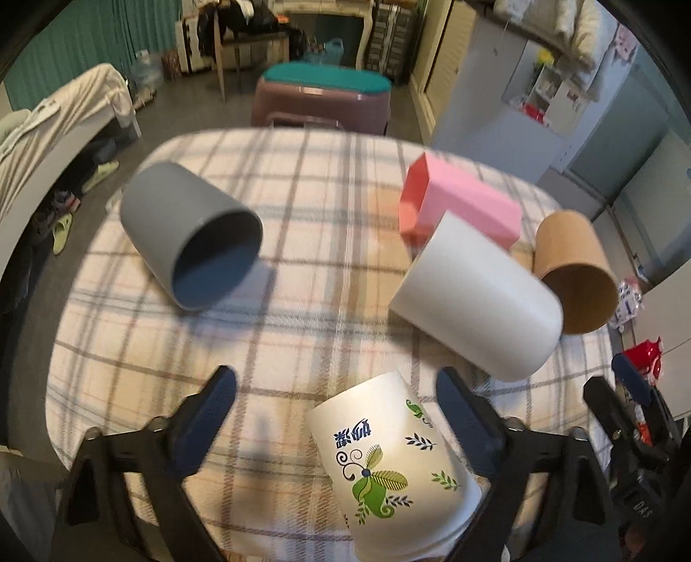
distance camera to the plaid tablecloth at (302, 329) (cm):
17
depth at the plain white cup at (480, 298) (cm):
12
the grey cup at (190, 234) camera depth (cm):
11
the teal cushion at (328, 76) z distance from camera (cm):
47
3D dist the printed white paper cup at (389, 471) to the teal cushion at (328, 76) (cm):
70
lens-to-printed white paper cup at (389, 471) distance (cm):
9
